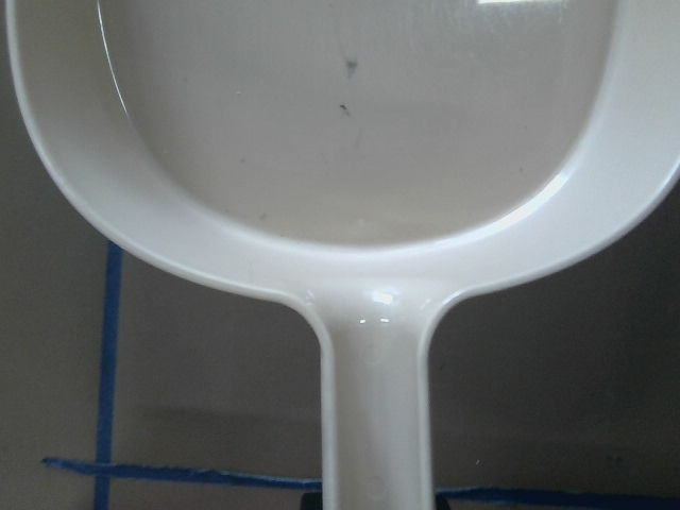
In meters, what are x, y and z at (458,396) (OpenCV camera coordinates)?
(0.075, 0.088, 0.313)

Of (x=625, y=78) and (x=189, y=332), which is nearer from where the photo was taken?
(x=625, y=78)

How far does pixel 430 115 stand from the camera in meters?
0.19

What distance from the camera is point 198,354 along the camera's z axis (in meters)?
0.32

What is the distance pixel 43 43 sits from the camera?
174mm

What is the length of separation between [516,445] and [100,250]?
0.29 metres

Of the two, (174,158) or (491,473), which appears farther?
(491,473)

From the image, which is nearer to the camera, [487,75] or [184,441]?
[487,75]

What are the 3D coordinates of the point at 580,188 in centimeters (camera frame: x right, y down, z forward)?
(8.8, -2.5, 18.1)

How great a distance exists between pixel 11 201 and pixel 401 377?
30.1 cm

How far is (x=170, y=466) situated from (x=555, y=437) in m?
0.25

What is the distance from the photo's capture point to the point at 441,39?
7.49 inches

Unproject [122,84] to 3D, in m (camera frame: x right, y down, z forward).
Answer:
(-0.086, -0.068, 0.194)

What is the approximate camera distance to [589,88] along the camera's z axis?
0.19m

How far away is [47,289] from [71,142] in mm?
188

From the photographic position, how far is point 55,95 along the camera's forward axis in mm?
174

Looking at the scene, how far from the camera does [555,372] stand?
31.0cm

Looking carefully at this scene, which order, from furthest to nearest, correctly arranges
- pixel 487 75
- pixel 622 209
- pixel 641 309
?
pixel 641 309 → pixel 487 75 → pixel 622 209

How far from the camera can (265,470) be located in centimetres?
31.9

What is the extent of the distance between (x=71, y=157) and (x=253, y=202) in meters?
0.06

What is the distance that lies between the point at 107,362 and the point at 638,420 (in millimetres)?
340

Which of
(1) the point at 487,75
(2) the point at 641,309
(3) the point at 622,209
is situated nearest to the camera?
(3) the point at 622,209

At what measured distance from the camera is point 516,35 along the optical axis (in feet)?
0.62
